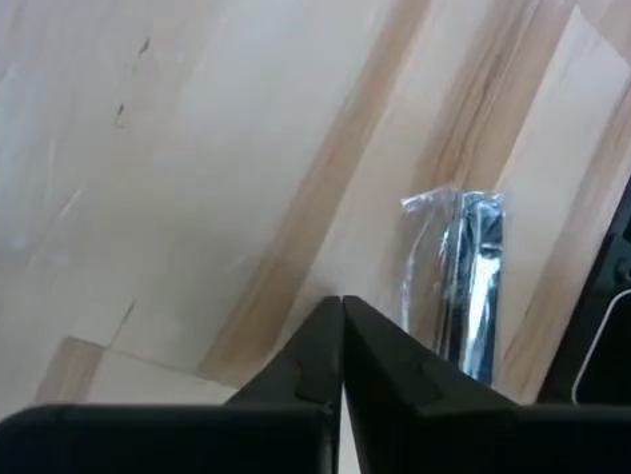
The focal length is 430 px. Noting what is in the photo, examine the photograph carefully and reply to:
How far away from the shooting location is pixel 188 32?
0.072 m

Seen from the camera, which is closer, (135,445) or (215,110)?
(135,445)

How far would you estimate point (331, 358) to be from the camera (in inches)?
2.80

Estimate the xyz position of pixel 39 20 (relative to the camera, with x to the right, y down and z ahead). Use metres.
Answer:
(-0.042, -0.033, 0.065)

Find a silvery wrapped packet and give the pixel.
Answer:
(464, 285)

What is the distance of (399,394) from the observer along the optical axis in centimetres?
6.2

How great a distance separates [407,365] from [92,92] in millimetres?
67

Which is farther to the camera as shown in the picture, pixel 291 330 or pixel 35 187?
pixel 291 330

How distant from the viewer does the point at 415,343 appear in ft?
0.257

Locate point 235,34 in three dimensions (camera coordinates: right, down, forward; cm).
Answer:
(-1.4, -3.6, 7.6)

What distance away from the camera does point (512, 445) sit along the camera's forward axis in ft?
0.119

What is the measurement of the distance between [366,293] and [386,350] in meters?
0.020

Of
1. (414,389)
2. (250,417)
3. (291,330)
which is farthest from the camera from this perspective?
(291,330)

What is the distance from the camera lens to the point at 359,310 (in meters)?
0.095

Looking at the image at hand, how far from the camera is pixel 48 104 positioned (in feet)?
0.220

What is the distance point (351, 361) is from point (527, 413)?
0.054m

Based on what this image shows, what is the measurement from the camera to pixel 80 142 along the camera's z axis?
0.069 m
